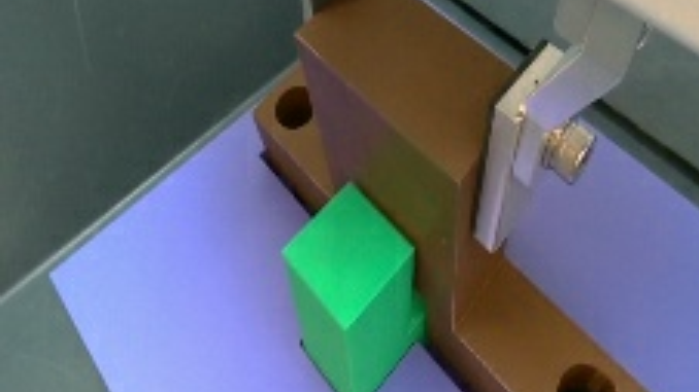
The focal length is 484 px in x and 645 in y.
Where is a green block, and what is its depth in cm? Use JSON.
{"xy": [359, 288], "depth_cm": 14.7}
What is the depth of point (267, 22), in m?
0.328
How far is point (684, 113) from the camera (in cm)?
30.1
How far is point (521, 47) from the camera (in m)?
0.361
